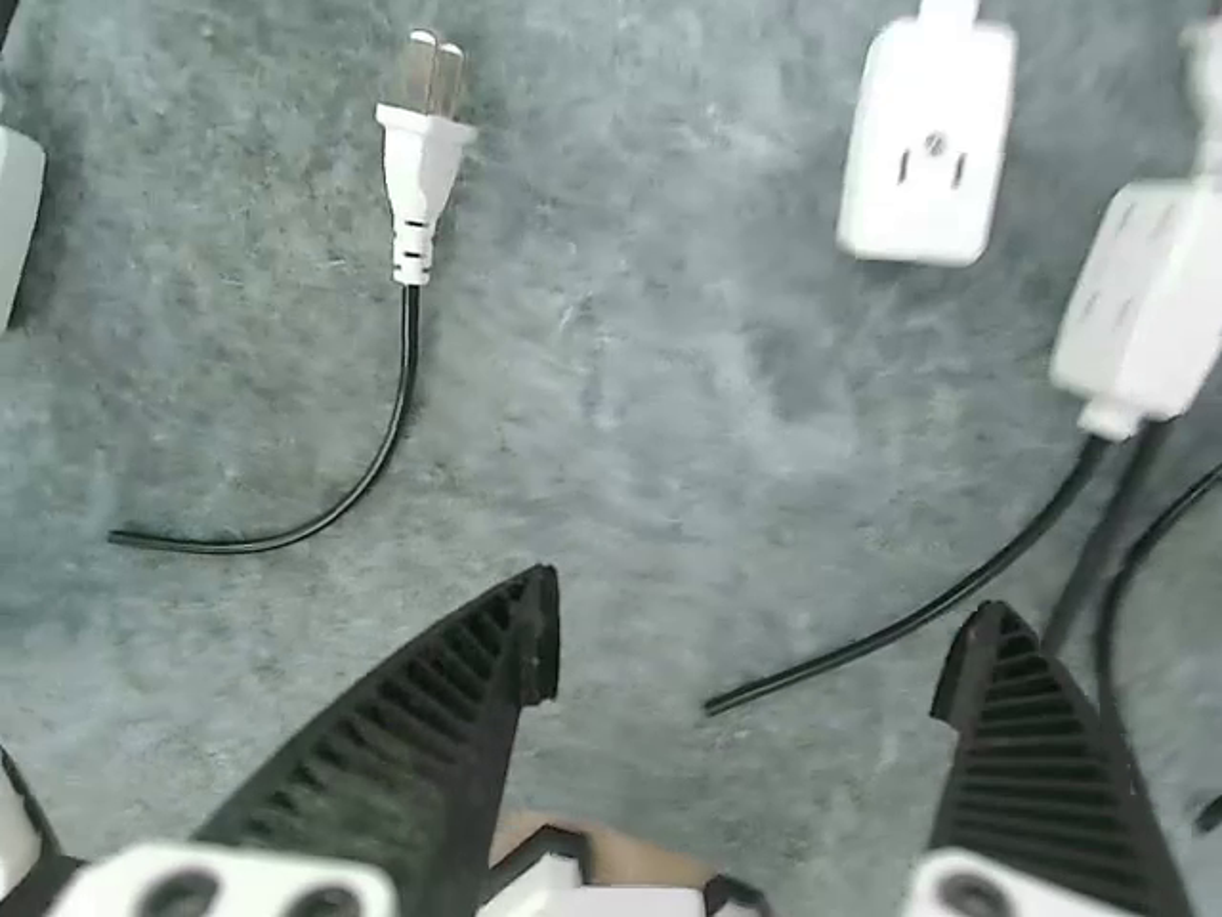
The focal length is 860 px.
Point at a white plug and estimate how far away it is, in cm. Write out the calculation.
Location: (936, 106)
Endpoints: (856, 118), (1005, 144)
Size in pixels = sqrt((1005 - 856)**2 + (144 - 118)**2) = 151 px
True size ~ 3.2 cm
Depth = focal length * true size / size in pixels = 860 * 3.2 / 151 = 18.2 cm
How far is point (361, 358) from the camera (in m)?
0.22
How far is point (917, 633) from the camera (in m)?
0.23
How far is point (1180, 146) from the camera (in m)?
0.20
